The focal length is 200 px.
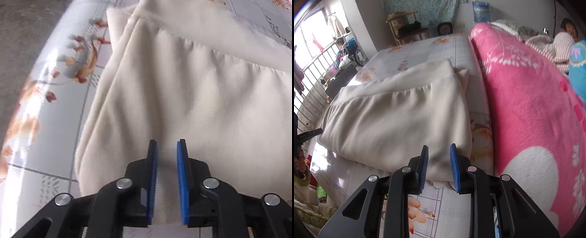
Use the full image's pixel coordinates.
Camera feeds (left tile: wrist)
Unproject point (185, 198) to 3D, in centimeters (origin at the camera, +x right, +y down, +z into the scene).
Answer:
(1.5, 3.3, 7.7)

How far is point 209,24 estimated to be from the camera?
0.20 metres

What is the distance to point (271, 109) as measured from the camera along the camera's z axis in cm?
15.3

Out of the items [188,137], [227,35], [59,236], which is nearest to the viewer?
[59,236]

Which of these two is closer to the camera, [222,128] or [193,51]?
[222,128]

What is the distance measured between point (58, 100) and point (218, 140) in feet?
0.42

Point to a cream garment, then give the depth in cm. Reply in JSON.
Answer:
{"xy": [215, 98], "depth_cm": 15.5}

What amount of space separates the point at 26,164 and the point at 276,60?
0.906 ft

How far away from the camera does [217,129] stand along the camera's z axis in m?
0.15

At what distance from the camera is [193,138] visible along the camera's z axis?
0.14m

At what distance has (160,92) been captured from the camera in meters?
0.15

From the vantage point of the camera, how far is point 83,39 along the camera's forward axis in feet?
0.58

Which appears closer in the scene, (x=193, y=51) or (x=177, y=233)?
(x=177, y=233)

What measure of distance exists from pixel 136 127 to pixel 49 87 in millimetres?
84

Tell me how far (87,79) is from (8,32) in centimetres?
85.5

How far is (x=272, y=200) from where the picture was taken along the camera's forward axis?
6.5cm

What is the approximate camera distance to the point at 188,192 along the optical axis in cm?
7.8

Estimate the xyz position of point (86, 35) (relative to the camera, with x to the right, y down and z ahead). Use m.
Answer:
(-0.061, -0.081, 0.180)
